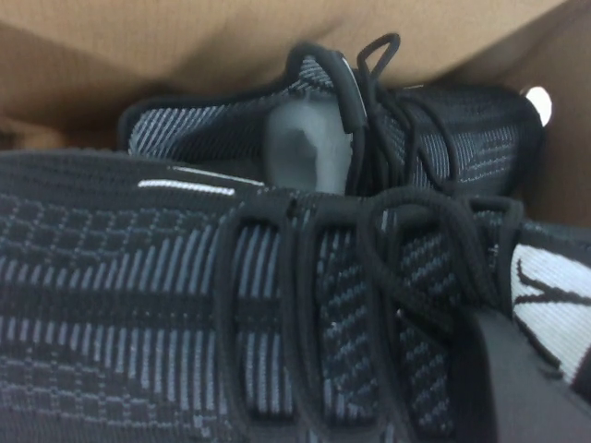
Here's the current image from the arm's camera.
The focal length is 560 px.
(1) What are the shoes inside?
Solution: The shoes are inside a brown cardboard box.
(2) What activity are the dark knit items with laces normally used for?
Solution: Walking
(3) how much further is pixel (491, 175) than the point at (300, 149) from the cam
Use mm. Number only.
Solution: 44
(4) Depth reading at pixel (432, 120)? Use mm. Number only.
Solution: 294
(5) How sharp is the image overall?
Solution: Somewhat blurry and grainy
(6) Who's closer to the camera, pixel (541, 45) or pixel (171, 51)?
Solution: pixel (171, 51)
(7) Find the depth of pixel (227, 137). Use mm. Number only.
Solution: 286
